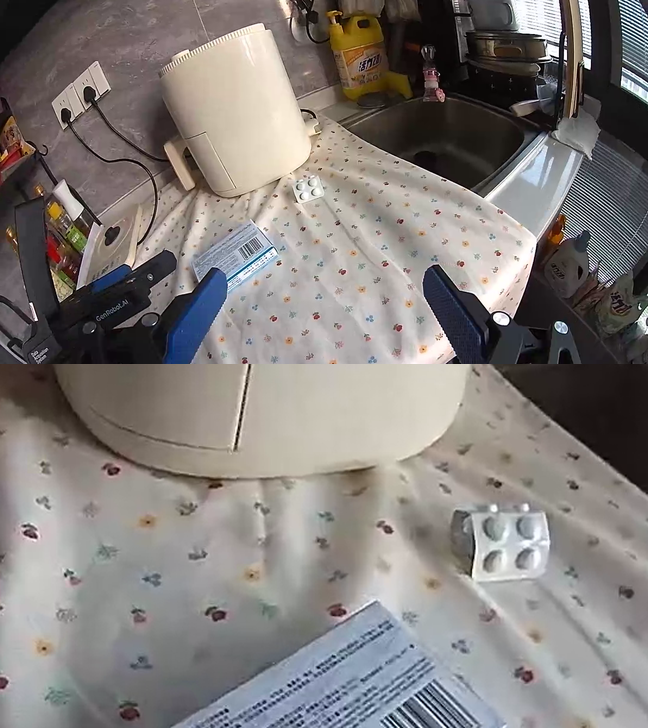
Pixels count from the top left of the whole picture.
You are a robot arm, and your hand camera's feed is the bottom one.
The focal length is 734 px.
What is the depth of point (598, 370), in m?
0.56
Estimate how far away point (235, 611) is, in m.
0.27
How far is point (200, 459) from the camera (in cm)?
31.0
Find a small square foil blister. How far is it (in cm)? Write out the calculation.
Pixel: (503, 540)
Opposite edges: (498, 507), (503, 581)
Apparent span = √((503 − 498)² + (581 − 507)²) = 74 px
Real span ≈ 3.2 cm
Distance from the camera = focal length × real span / apparent span = 734 × 3.2 / 74 = 31.7 cm
